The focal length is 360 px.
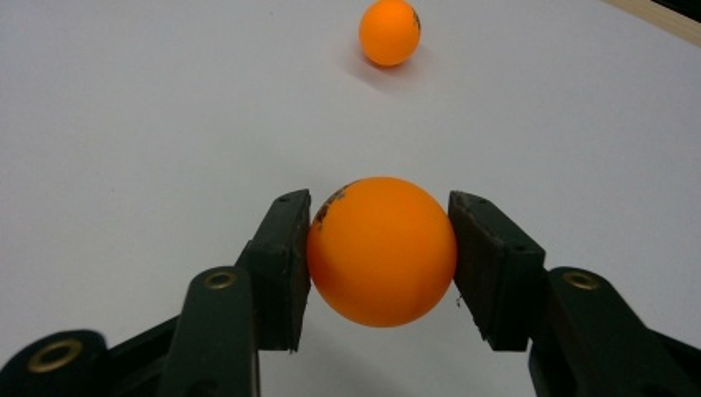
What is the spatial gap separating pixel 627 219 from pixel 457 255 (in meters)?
0.186

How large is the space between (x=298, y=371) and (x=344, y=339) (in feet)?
0.079

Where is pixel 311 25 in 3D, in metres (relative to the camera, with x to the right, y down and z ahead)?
(-0.028, -0.124, 0.258)

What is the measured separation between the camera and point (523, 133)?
234 millimetres

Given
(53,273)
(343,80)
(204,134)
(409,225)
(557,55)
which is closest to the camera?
(409,225)

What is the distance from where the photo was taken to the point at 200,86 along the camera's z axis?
0.729ft

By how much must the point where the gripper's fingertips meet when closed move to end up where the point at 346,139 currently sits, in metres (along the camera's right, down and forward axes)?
(-0.011, -0.041, 0.103)

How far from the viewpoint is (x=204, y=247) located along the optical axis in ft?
0.580

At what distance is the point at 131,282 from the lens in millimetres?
165

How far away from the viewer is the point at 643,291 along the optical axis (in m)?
0.193

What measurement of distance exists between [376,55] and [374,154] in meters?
0.068

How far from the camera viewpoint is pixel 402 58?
229 mm

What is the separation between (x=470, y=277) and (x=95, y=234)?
176 millimetres

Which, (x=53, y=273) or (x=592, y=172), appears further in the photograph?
(x=592, y=172)

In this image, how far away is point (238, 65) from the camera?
9.19 inches

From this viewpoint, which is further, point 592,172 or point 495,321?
point 592,172

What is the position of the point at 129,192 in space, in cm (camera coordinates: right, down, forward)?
(-11.4, -0.3, 18.5)

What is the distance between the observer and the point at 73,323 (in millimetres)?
155

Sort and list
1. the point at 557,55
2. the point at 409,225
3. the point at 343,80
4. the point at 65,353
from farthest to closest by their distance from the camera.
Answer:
1. the point at 557,55
2. the point at 343,80
3. the point at 409,225
4. the point at 65,353

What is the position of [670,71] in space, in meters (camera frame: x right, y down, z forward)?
(0.251, -0.099, 0.280)

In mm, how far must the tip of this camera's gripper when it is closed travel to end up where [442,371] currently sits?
95

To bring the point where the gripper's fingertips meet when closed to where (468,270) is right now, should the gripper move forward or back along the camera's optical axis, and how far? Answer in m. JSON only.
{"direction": "back", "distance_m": 0.028}

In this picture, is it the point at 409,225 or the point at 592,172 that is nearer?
the point at 409,225

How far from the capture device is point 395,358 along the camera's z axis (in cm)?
16.4

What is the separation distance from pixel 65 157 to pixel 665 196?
35.2cm

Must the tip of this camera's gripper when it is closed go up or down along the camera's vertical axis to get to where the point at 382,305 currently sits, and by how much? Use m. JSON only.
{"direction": "down", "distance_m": 0.017}

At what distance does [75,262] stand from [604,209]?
286mm
